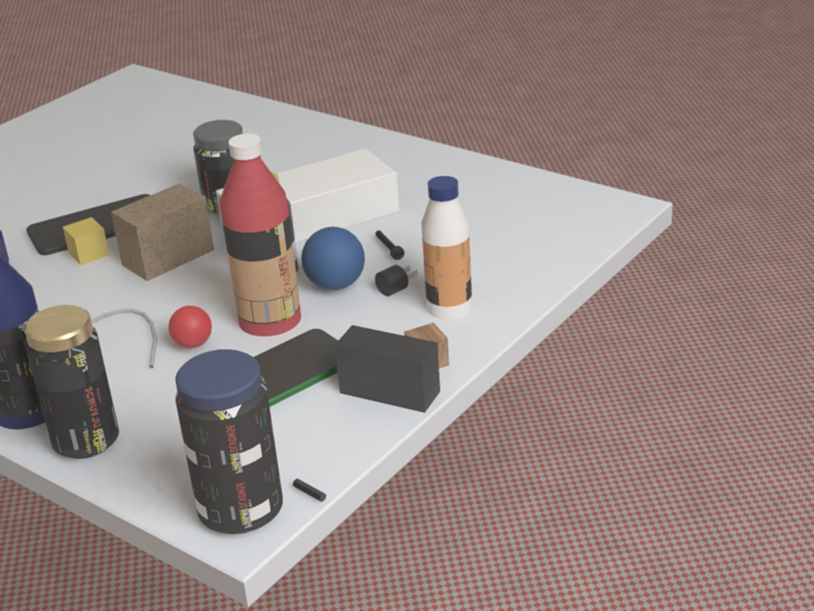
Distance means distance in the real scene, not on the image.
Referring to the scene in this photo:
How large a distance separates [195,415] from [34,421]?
0.900ft

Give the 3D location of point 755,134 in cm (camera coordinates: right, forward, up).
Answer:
(85.9, 324.0, 42.0)

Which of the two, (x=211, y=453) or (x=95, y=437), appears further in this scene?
(x=95, y=437)

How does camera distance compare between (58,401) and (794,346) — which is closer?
(58,401)

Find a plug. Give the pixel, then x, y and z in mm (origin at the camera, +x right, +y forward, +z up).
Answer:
[393, 279], at (-14, 1355, 27)

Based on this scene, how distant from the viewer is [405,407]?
3.943ft

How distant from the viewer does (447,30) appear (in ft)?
13.054

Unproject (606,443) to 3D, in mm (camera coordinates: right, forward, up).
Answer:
(342, 2259, -237)

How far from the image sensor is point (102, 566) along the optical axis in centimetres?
207.9

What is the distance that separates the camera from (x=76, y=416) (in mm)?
1138

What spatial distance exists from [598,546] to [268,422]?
112.3 cm

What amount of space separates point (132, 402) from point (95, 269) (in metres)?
0.269

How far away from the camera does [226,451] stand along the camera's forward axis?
101.9 cm

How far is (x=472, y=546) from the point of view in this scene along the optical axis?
206.4cm

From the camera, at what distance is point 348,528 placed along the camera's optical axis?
2.117 metres

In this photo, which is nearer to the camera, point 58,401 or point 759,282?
point 58,401

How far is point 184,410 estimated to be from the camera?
39.92 inches

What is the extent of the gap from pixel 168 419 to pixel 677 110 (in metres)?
2.442
